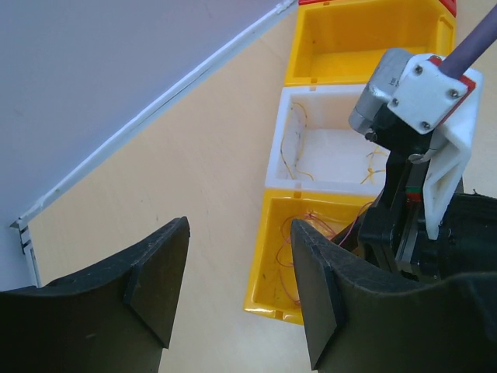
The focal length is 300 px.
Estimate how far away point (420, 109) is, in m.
0.124
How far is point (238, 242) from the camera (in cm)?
38.5
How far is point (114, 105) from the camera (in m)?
0.477
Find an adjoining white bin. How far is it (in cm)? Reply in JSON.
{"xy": [318, 155], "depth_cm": 38.4}
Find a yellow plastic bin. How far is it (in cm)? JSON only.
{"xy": [342, 39], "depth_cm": 40.5}
